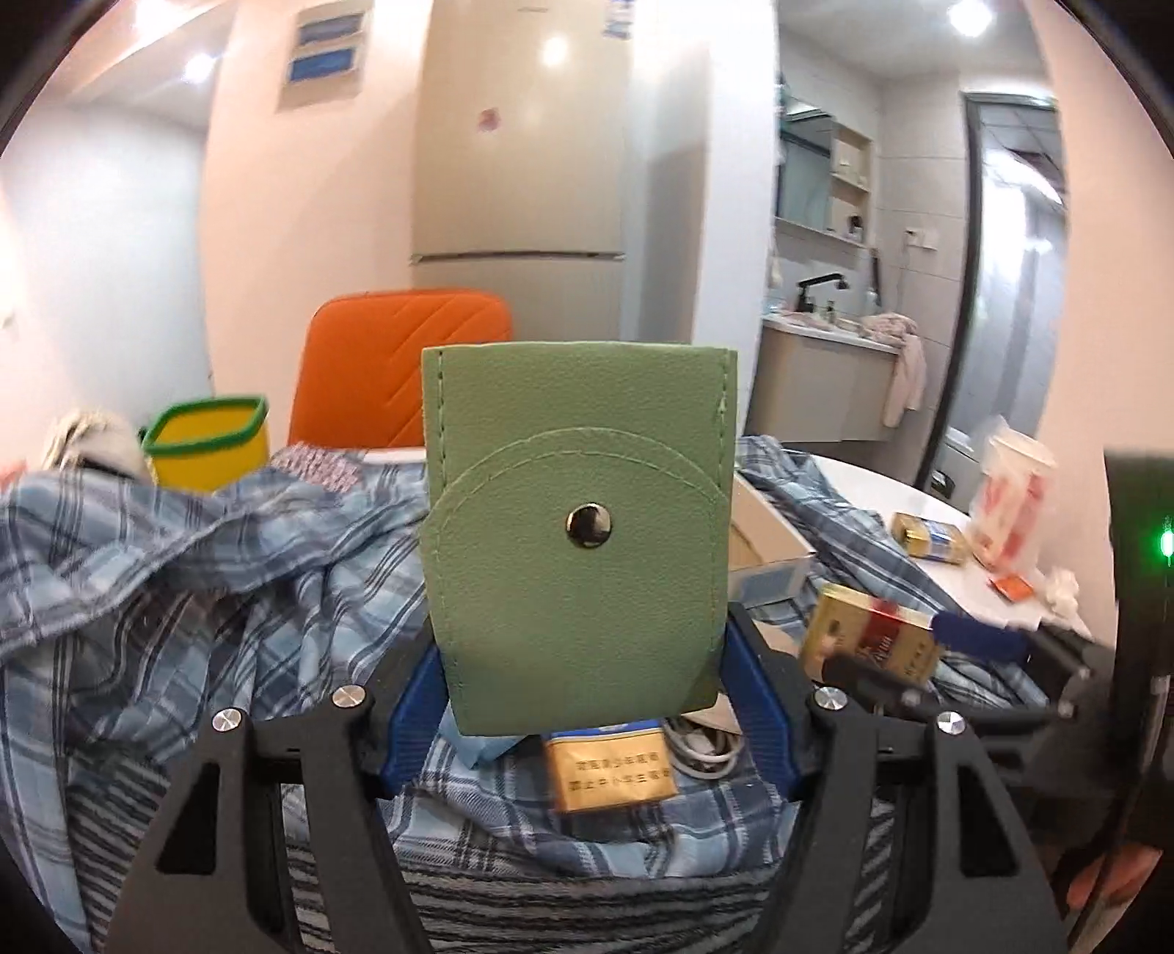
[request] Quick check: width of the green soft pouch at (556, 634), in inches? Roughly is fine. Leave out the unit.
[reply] 3
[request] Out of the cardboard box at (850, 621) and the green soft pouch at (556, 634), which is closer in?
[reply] green soft pouch
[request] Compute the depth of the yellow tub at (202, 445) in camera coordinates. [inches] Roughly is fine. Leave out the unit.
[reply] 12
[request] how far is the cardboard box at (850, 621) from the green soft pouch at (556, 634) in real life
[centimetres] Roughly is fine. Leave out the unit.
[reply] 20
